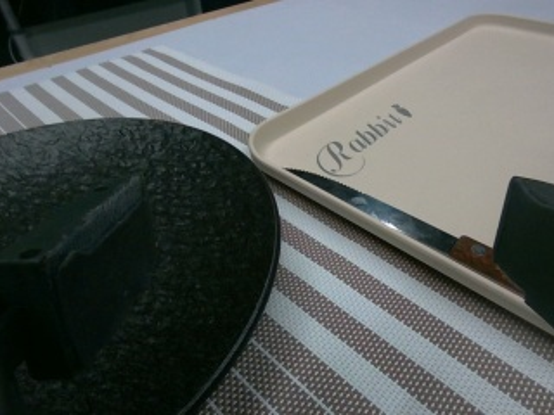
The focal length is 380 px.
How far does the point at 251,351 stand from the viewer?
0.14 m

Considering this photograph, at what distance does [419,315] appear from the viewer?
149 millimetres

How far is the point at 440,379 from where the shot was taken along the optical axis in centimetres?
13.0

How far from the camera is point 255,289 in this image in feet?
0.45

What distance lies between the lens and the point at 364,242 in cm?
18.1

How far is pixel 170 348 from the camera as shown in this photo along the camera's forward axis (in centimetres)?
12.9

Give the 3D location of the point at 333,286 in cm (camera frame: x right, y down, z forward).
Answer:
(2.5, 3.4, 16.3)

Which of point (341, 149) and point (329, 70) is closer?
point (341, 149)

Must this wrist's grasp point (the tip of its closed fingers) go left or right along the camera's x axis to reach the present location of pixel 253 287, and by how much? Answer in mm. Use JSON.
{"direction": "left", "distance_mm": 25}

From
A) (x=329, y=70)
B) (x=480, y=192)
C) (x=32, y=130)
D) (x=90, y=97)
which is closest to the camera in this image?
(x=480, y=192)

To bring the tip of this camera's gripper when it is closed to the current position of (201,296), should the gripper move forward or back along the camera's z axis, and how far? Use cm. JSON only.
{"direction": "forward", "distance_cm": 3.5}

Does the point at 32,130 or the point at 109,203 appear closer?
the point at 109,203

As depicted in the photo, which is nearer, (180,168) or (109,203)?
(109,203)

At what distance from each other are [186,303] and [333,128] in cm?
16.1

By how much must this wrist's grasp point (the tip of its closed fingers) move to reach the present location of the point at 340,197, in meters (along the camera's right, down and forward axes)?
(0.017, -0.007, 0.087)

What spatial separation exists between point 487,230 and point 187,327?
144mm

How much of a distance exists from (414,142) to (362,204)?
0.251 ft

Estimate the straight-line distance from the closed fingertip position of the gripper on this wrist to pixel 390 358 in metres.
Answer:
0.07

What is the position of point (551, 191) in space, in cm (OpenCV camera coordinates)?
(5.9, -0.4, 7.7)

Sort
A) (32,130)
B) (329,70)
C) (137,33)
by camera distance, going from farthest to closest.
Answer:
(137,33), (329,70), (32,130)

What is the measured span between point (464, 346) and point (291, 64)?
28.8 centimetres

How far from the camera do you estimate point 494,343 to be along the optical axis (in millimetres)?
139

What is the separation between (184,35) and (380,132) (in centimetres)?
28.7

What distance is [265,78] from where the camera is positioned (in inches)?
12.95

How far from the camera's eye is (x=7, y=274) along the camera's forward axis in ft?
0.20

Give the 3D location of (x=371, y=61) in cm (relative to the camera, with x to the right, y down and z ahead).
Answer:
(9.0, -14.0, 35.3)
